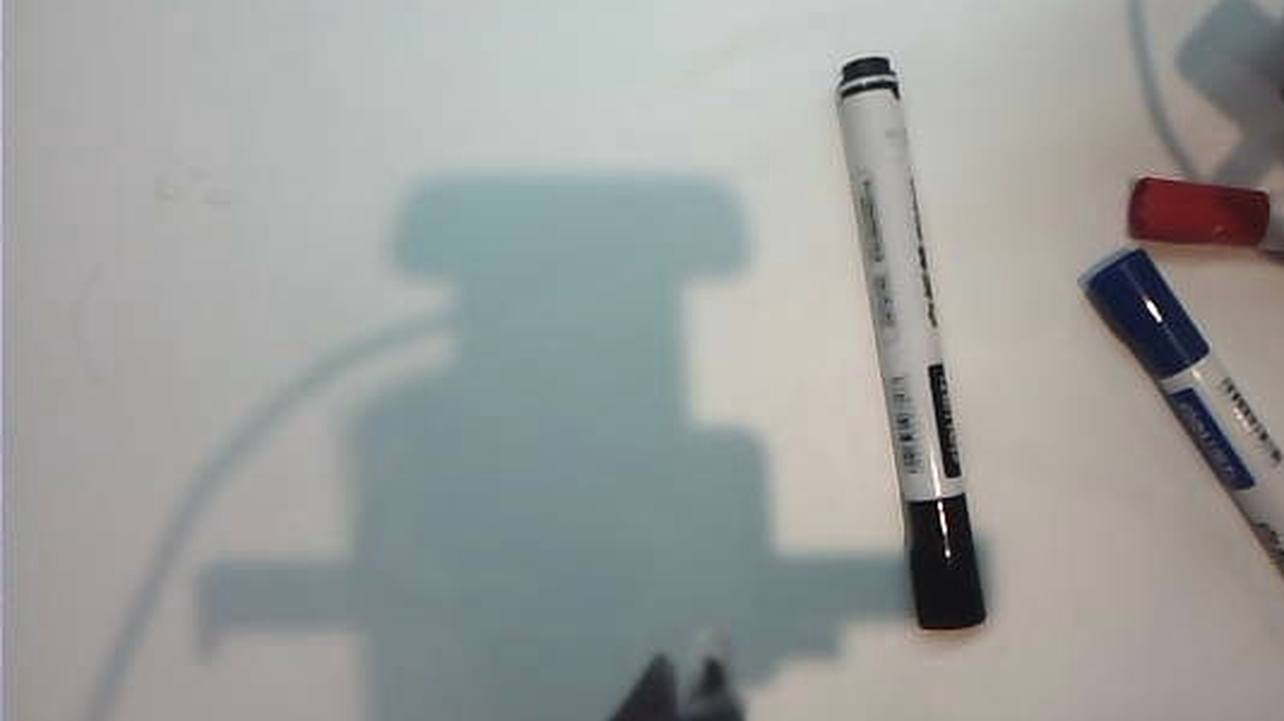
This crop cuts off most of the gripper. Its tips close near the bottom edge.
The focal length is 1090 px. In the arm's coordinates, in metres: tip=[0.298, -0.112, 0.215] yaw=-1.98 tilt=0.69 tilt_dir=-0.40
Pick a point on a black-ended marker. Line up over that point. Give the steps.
Black-ended marker: pixel (943, 563)
Going straight down, the gripper lands at: (756, 549)
Offset right in the image ≈ 0.046 m
Offset up in the image ≈ -0.002 m
Image right, in the arm's axes = (cos(yaw), sin(yaw)) = (cos(-1.98), sin(-1.98)) = (-0.398, -0.917)
Image up, in the arm's axes = (-sin(yaw), cos(yaw)) = (0.917, -0.398)
Move = offset right × image right + offset up × image up = 0.046 × (-0.398, -0.917) + (-0.002) × (0.917, -0.398) = (-0.020, -0.041) m
New position = tip + move = (0.298, -0.112) + (-0.020, -0.041) = (0.278, -0.153) m
Distance to move = √((-0.020)² + (-0.041)²) = 0.046 m
Lined up to begin with (within 0.02 m)? 0.046 ≥ 0.02, so no
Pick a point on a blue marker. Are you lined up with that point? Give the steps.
Blue marker: pixel (1124, 287)
Going straight down, the gripper lands at: (756, 549)
Offset right in the image ≈ 0.092 m
Offset up in the image ≈ 0.068 m
Image right, in the arm's axes = (cos(yaw), sin(yaw)) = (cos(-1.98), sin(-1.98)) = (-0.398, -0.917)
Image up, in the arm's axes = (-sin(yaw), cos(yaw)) = (0.917, -0.398)
Move = offset right × image right + offset up × image up = 0.092 × (-0.398, -0.917) + 0.068 × (0.917, -0.398) = (0.026, -0.111) m
New position = tip + move = (0.298, -0.112) + (0.026, -0.111) = (0.324, -0.223) m
Distance to move = √(0.026² + (-0.111)²) = 0.114 m
Lined up (within 0.02 m)? 0.114 ≥ 0.02, so no
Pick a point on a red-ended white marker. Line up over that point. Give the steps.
Red-ended white marker: pixel (1167, 212)
Going straight down, the gripper lands at: (756, 549)
Offset right in the image ≈ 0.103 m
Offset up in the image ≈ 0.087 m
Image right, in the arm's axes = (cos(yaw), sin(yaw)) = (cos(-1.98), sin(-1.98)) = (-0.398, -0.917)
Image up, in the arm's axes = (-sin(yaw), cos(yaw)) = (0.917, -0.398)
Move = offset right × image right + offset up × image up = 0.103 × (-0.398, -0.917) + 0.087 × (0.917, -0.398) = (0.039, -0.129) m
New position = tip + move = (0.298, -0.112) + (0.039, -0.129) = (0.337, -0.241) m
Distance to move = √(0.039² + (-0.129)²) = 0.135 m
Lined up to begin with (within 0.02 m)? 0.135 ≥ 0.02, so no
